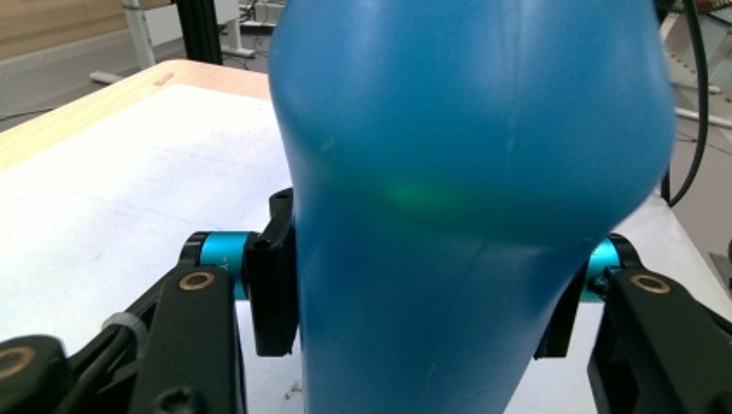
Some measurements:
Depth estimate for the spot at [717, 185], please. Give it in inches.
~65.8 in.

Depth estimate for the spot at [254, 88], please. Give it in inches.
~18.3 in.

Depth estimate for the spot at [133, 137], please. Give it in inches.
~12.7 in.

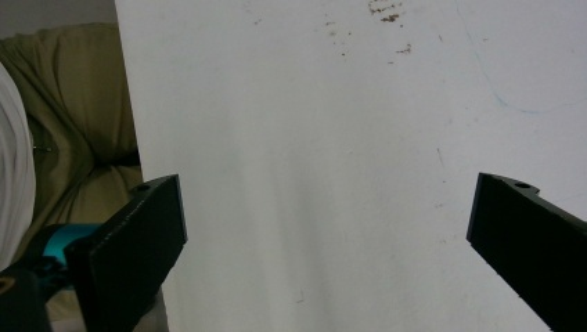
Depth estimate for the spot at [460, 98], please. Give it in inches.
~10.0 in.

Depth estimate for the spot at [213, 238], please. Give it in inches.
~9.2 in.

Depth estimate for the spot at [483, 93], please. Give it in inches.
~10.0 in.

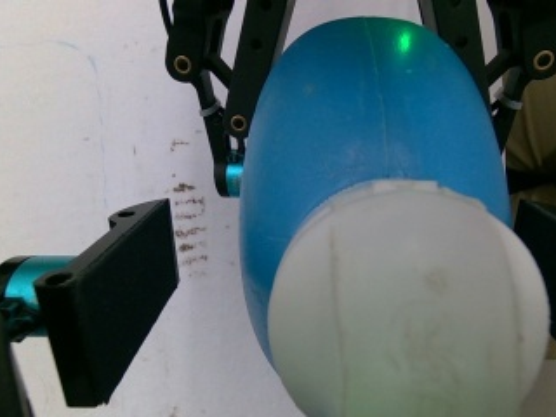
Depth estimate for the spot at [79, 292], please. Give it in inches.
~2.6 in.

Depth estimate for the spot at [127, 308], please. Give it in inches.
~3.2 in.

Depth estimate for the spot at [0, 204], please. Give it in inches.
~12.3 in.

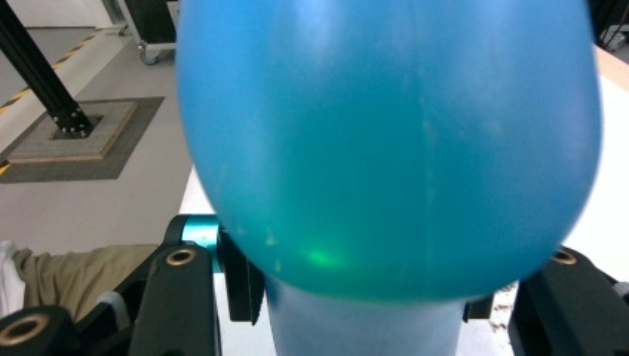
Depth estimate for the spot at [282, 199], please. Give it in inches.
~2.0 in.

Depth estimate for the spot at [123, 79], please. Give it in inches.
~68.3 in.

Depth estimate for the spot at [33, 132], please. Give it in inches.
~52.3 in.

